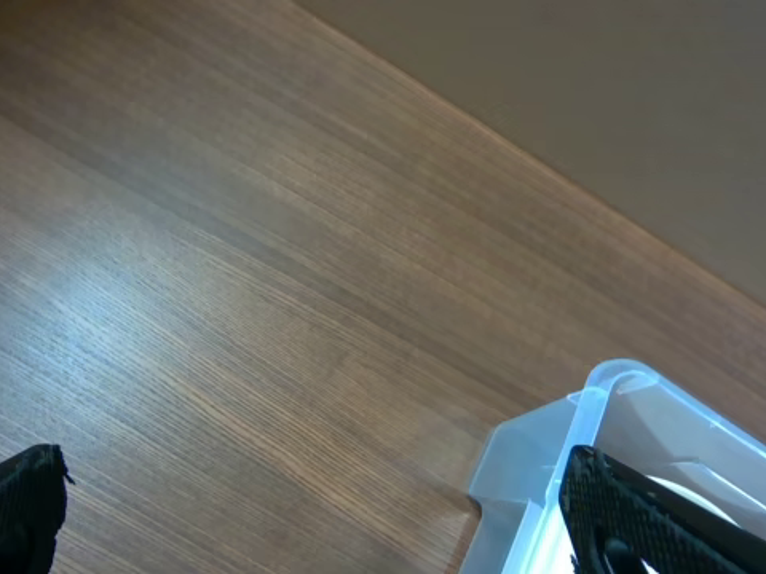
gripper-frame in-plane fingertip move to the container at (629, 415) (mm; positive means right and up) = (185, -130)
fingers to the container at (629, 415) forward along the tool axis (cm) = 17.1
